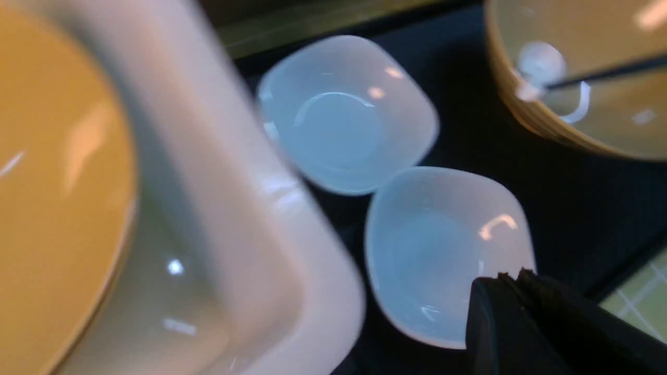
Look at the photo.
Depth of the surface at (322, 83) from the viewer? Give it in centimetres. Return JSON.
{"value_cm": 38.1}

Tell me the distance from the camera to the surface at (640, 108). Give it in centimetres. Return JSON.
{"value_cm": 41.4}

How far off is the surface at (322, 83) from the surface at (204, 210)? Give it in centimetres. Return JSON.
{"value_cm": 18.6}

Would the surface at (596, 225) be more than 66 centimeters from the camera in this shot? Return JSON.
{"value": false}

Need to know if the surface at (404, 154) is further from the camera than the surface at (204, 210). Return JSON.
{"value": true}

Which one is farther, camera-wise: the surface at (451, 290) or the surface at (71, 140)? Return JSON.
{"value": "surface at (451, 290)"}

